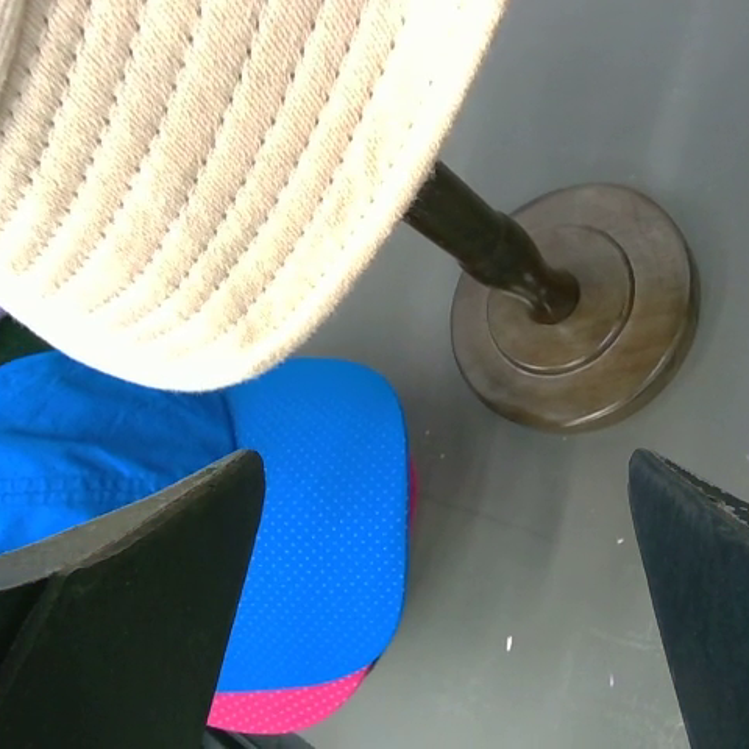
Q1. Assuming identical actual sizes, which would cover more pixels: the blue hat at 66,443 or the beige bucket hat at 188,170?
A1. The beige bucket hat.

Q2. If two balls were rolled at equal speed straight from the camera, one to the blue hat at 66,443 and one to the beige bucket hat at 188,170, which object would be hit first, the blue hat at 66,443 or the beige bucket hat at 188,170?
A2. The beige bucket hat.

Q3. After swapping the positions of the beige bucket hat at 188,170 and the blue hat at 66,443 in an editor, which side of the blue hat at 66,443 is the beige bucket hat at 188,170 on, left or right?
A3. Left.

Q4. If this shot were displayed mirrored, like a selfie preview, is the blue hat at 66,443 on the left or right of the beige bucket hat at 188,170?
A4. Right.

